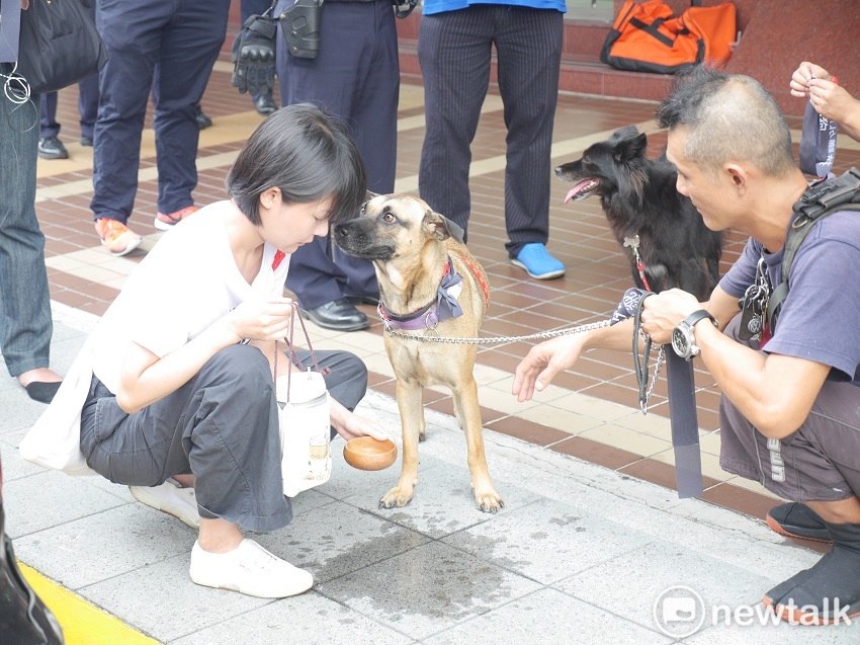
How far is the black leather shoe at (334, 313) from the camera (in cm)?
488.5
